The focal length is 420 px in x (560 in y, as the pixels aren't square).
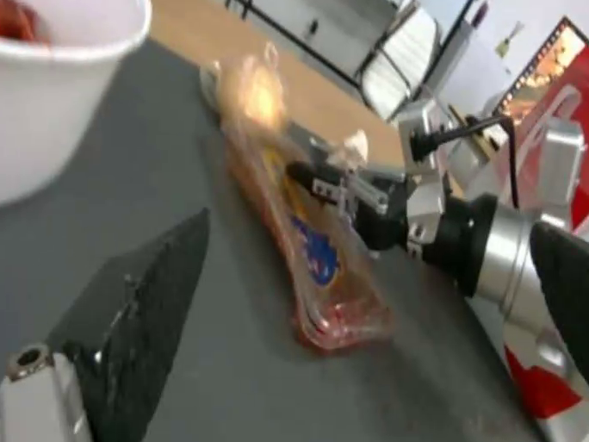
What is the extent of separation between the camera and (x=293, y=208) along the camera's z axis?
15.22 inches

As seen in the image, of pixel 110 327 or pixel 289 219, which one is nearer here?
pixel 110 327

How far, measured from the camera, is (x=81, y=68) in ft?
0.742

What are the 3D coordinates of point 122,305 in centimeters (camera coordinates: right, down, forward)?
(-3.5, 1.3, 8.9)

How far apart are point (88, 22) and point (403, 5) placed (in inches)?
100.63

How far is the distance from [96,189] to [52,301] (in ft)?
0.281

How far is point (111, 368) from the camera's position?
0.083 m

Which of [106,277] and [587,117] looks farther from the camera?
[587,117]

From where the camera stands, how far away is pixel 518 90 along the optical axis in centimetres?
154.3

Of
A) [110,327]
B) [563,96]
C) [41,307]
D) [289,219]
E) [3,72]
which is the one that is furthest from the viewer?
[563,96]

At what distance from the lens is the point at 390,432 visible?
337 millimetres

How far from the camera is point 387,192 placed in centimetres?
36.6

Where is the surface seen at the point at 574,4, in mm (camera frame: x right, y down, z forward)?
(2276, -1323, 3207)

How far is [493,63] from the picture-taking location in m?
3.495

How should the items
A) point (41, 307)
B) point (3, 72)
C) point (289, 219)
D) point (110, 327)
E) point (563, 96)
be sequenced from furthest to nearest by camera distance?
1. point (563, 96)
2. point (289, 219)
3. point (41, 307)
4. point (3, 72)
5. point (110, 327)

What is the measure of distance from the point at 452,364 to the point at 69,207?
397 mm

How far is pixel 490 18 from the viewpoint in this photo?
3321 mm

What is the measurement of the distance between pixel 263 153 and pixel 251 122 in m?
0.041

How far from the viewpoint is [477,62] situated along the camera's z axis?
11.654 ft

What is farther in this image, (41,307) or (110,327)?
(41,307)

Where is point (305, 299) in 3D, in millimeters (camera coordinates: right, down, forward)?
(9, 45, 322)

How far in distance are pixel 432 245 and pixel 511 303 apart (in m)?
0.075

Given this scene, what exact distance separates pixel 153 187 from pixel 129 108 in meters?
0.081
